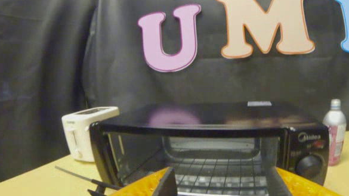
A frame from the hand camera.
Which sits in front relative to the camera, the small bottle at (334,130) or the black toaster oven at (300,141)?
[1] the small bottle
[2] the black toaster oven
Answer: 2
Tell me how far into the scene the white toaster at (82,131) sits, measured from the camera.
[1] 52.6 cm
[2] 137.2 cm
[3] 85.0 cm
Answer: 1
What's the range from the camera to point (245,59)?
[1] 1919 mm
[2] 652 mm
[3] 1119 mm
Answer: 2
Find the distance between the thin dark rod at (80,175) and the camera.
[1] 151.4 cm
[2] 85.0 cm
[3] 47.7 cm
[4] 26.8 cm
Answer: 3
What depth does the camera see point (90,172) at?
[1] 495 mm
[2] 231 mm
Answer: 1
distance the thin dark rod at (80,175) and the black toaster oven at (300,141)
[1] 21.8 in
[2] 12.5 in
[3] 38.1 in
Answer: 1
